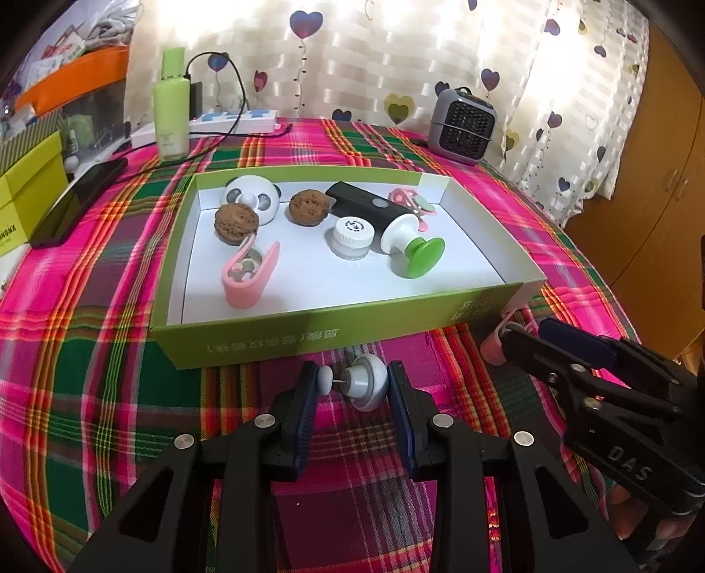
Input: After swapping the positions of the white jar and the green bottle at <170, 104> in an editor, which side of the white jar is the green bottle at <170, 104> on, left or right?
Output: Right
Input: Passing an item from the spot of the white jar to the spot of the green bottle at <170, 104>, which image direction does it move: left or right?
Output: Left
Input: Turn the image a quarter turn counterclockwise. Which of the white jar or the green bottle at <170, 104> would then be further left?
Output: The green bottle
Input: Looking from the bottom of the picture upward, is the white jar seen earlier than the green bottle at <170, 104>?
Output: Yes
